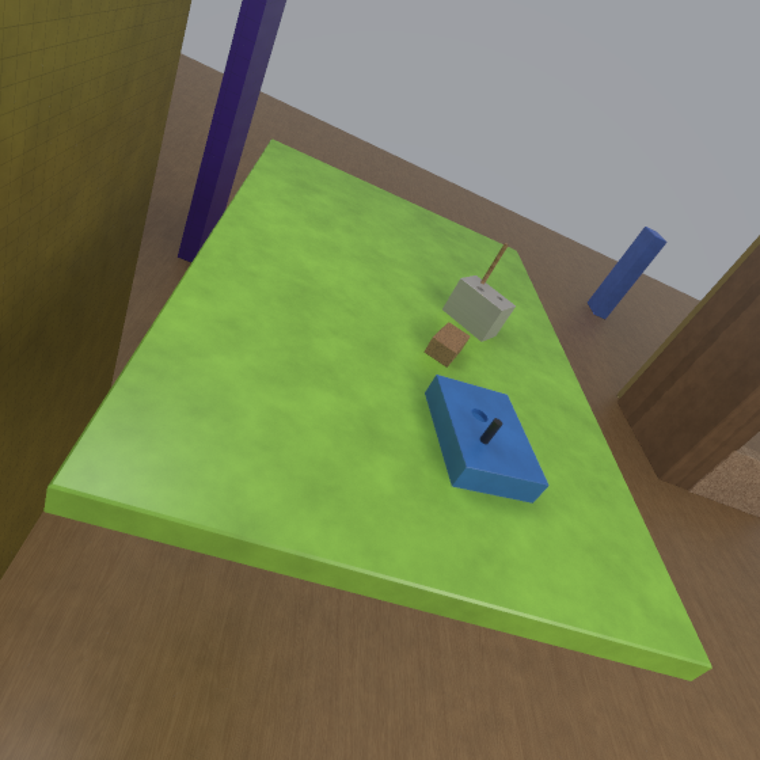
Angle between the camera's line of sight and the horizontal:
33 degrees
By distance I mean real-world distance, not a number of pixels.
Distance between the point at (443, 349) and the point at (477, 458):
19cm
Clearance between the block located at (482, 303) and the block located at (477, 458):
16cm
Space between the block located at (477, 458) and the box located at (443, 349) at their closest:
6cm
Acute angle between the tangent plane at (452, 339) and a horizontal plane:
1 degree
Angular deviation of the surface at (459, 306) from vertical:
0 degrees
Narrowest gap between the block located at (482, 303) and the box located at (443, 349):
6cm
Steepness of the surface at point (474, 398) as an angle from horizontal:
0 degrees
